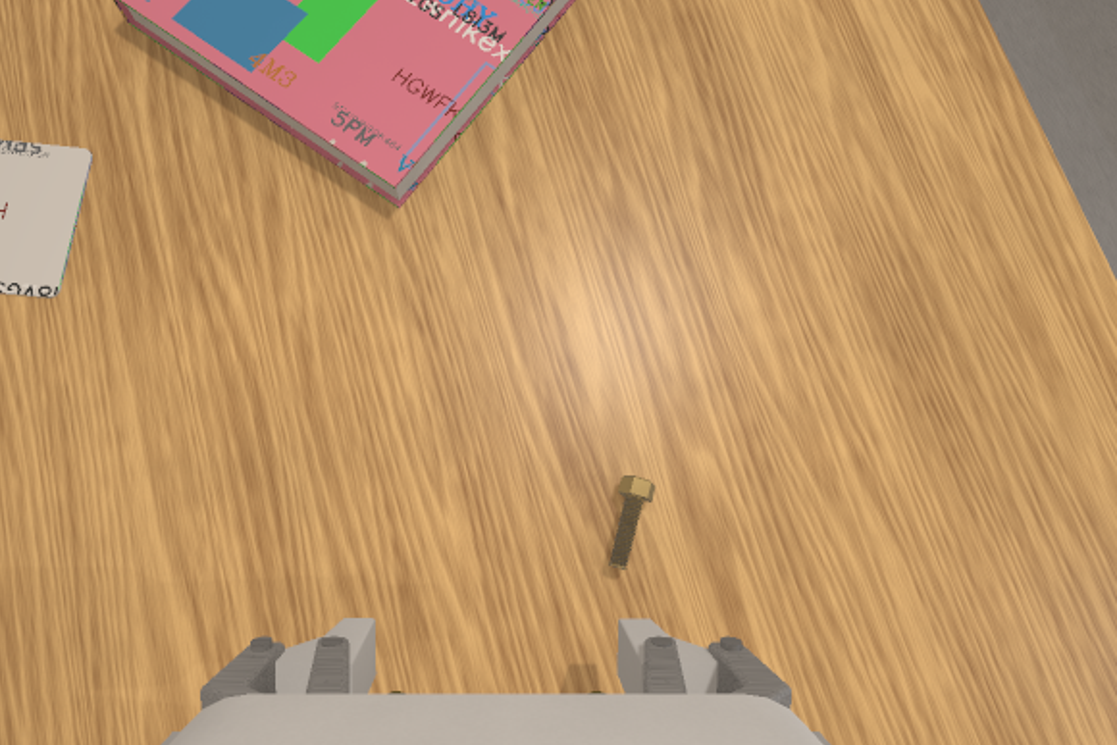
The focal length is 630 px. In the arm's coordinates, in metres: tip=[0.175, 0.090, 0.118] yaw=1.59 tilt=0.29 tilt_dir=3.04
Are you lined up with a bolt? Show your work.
Bolt: pixel (630, 516)
Spot straight below the gripper: (493, 634)
Offset right in the picture ≈ 0.041 m
Offset up in the picture ≈ 0.035 m
Picture right, in the arm's axes = (cos(yaw), sin(yaw)) = (cos(1.59), sin(1.59)) = (-0.019, 1.000)
Picture up, in the arm's axes = (-sin(yaw), cos(yaw)) = (-1.000, -0.019)
Move = offset right · picture right + offset up · picture up = 0.041 · (-0.019, 1.000) + 0.035 · (-1.000, -0.019) = (-0.036, 0.040) m
Goal = tip + move = (0.175, 0.090) + (-0.036, 0.040) = (0.139, 0.130) m
Length of the move = √((-0.036)² + 0.040²) = 0.054 m
Lined up (within 0.02 m)? 0.054 ≥ 0.02, so no
